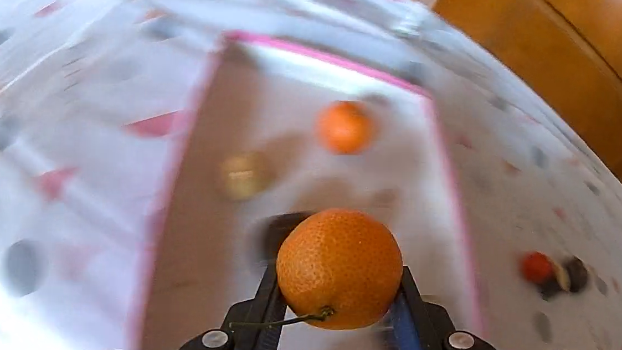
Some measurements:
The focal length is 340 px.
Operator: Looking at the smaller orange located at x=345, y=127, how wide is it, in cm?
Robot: Probably around 4cm.
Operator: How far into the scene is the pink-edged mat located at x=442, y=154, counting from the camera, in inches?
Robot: The depth is 11in.
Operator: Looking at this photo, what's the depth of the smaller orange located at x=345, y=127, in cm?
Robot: Roughly 23cm from the viewpoint.
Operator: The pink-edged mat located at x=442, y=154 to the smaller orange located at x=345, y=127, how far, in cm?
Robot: That's roughly 9cm.
